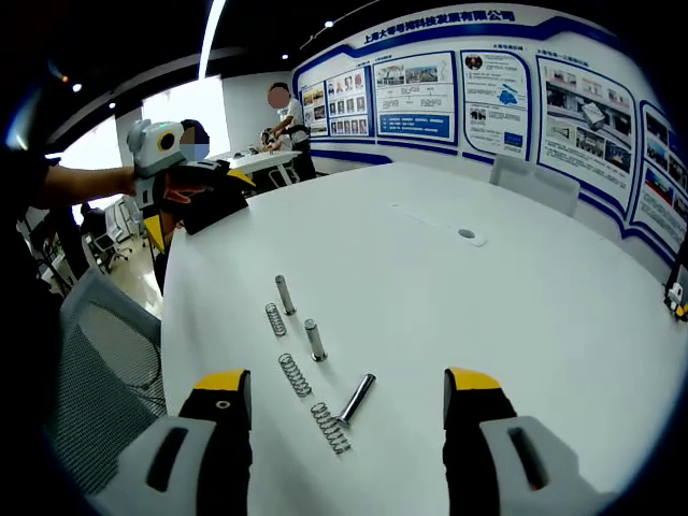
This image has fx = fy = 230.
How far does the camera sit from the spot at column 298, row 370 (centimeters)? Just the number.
22.0

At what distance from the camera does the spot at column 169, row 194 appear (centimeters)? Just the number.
26.0

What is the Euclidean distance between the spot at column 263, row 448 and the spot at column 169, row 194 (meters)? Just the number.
0.364

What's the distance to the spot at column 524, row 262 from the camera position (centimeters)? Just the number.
34.7

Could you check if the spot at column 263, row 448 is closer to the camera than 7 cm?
no

